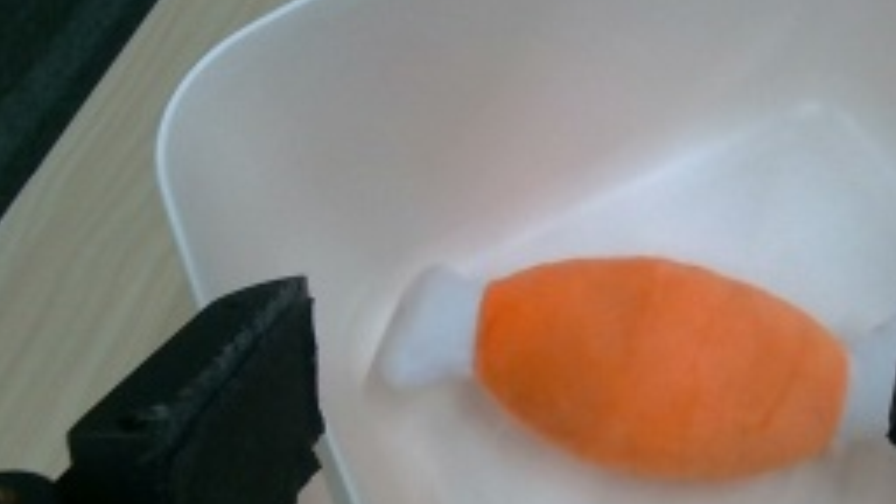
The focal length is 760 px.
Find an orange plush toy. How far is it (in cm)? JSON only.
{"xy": [656, 365], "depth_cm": 24.0}
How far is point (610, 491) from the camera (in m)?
0.27
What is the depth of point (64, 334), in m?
0.32
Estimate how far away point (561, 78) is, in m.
0.26
